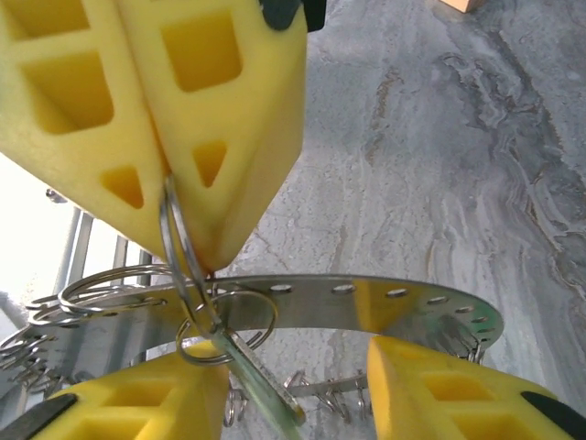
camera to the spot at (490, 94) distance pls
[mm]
305 millimetres.
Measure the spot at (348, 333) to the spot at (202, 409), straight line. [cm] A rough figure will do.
15 centimetres.
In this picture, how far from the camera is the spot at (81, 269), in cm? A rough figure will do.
25 centimetres.
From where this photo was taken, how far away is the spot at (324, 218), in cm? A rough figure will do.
25 centimetres.
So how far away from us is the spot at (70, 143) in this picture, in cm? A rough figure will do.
5 centimetres.
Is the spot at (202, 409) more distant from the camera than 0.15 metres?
Nope.
